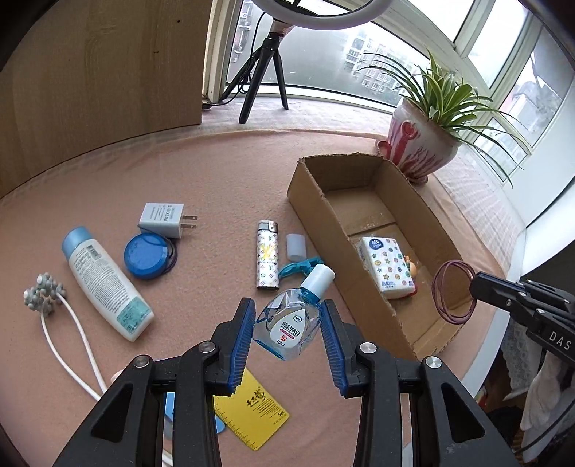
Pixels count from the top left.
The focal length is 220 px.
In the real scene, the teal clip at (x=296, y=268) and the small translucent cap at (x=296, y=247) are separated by 24 millimeters, point to point.
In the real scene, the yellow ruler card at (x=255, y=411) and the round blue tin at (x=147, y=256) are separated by 178 millimeters, point to point.
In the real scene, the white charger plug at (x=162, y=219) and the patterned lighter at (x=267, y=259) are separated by 118 millimeters, point to point.
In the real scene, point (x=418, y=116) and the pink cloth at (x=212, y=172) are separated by 372 millimeters, point to point.
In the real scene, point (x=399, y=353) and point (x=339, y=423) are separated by 93 millimeters, point to point.
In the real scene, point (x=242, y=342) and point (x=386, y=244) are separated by 225 millimeters, point to point.
